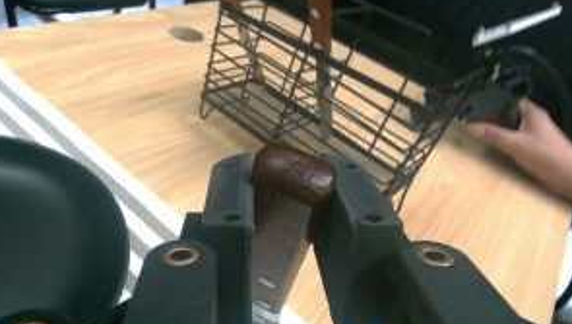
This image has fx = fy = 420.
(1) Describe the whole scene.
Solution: A gripper is holding something with a brown wooden handle above a light wooden table. A black wire rack with wooden-handled utensils stands on the table, and a dark round pan sits on a striped cloth to the left. A person's hand is visible on the right, next to a dark device.
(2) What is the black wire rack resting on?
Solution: The black wire rack is resting on a light wooden table.
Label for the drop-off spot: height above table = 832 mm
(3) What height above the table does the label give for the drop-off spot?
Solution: 832 mm
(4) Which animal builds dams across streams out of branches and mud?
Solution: A beaver
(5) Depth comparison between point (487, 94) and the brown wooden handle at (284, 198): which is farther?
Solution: point (487, 94)
